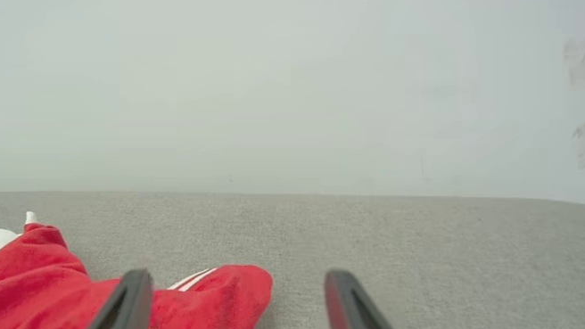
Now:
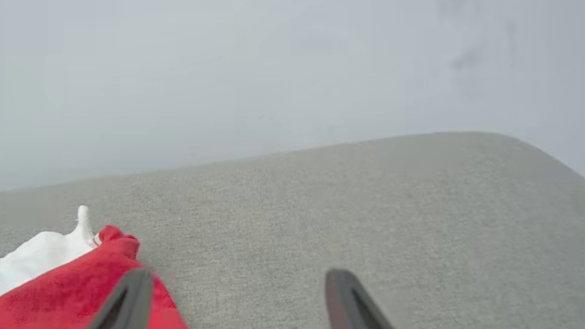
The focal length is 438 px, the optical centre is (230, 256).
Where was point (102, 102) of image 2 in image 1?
[211, 118]
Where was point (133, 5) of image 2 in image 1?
[262, 31]
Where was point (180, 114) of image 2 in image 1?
[284, 140]
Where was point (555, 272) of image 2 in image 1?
out of view
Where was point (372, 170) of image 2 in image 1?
[491, 231]
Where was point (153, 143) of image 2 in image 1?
[252, 164]
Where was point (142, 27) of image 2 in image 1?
[266, 53]
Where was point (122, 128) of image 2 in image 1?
[225, 146]
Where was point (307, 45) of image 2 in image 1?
[425, 92]
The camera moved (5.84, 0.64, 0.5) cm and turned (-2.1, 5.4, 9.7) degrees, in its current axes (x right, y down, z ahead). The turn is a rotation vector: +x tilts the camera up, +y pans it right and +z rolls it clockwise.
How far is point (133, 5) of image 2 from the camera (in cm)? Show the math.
Match in image 1: (262, 31)
Lens distortion: small
Corrected for the turn = (262, 31) rotated by (2.1, -5.4, -9.7) degrees = (181, 11)
Parallax in x = 181 - 133 = 48 px
Pixels from centre = 181 - 230 = -49 px
Depth = (focal length × move right - pixels from centre × move ahead) / parallax = (438 × 5.84 - (-49) × 0.5) / 48 = (2557.92 - (-24.5)) / 48 = 2582.42 / 48 = 53.8 cm
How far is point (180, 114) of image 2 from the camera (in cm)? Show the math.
Match in image 1: (284, 140)
Lens distortion: small
Corrected for the turn = (284, 140) rotated by (2.1, -5.4, -9.7) degrees = (221, 119)
Parallax in x = 221 - 180 = 41 px
Pixels from centre = 221 - 230 = -9 px
Depth = (focal length × move right - pixels from centre × move ahead) / parallax = (438 × 5.84 - (-9) × 0.5) / 41 = (2557.92 - (-4.5)) / 41 = 2562.42 / 41 = 62.5 cm
